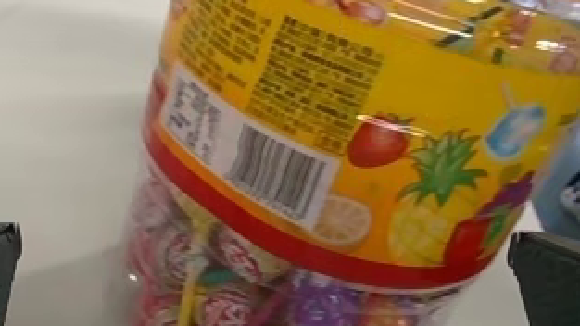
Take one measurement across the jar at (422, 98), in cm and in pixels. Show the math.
Physical size ≈ 11.5 cm
Edges: (161, 36), (569, 133)
Apparent size = √((569 - 161)² + (133 - 36)²) = 419 px
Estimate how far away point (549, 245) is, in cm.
9.4
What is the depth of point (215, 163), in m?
0.200
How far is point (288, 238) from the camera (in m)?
0.197
